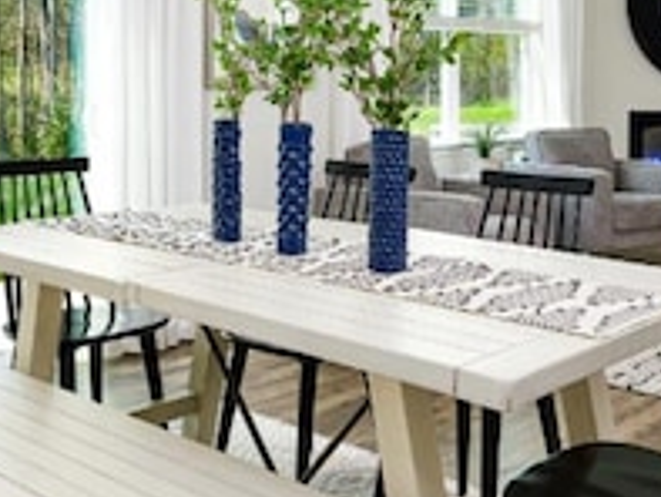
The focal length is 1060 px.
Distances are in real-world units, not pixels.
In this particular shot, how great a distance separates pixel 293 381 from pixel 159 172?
1.05 metres

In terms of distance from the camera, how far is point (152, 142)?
4430 mm

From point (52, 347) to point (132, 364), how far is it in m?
1.68

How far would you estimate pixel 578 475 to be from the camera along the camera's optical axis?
1.96 meters

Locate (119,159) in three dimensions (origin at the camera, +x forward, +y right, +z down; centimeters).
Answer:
(439, -86, -38)

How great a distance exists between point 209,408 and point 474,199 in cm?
199

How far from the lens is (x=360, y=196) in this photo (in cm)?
358

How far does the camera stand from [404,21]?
7.45ft

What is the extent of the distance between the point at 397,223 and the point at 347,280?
18 cm

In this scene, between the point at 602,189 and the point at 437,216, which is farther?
the point at 602,189

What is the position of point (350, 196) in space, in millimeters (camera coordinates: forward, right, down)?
(3612, 74, -185)

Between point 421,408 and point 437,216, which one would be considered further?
point 437,216

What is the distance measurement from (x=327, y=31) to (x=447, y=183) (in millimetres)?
3324

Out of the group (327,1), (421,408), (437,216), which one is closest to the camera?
(421,408)

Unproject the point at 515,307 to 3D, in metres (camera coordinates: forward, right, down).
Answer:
(2.03, 0.36, 0.11)

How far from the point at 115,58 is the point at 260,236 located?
5.97ft

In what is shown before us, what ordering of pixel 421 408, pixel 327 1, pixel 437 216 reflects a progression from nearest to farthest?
pixel 421 408 → pixel 327 1 → pixel 437 216

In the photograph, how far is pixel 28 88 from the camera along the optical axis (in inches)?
167

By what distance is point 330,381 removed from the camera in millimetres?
4191

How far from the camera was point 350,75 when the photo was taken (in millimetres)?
2354

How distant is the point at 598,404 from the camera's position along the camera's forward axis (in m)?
2.30

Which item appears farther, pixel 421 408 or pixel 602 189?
pixel 602 189

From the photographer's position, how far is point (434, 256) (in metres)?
2.54
